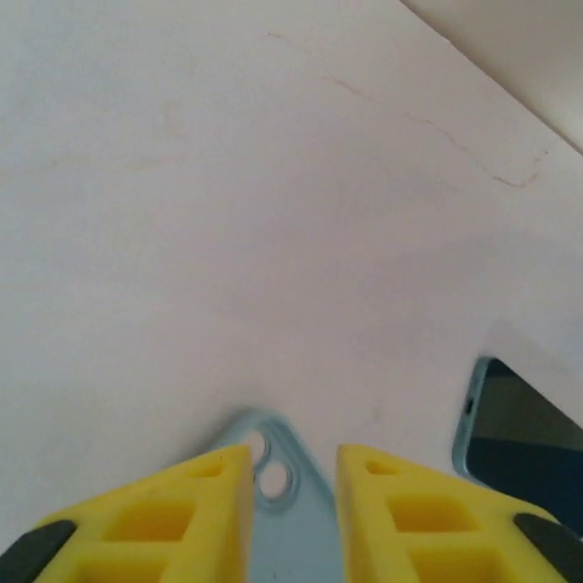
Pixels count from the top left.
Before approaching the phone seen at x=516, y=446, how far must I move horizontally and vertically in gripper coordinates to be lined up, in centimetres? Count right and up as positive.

13.4, -13.2

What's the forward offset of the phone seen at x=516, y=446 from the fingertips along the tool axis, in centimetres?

14.5

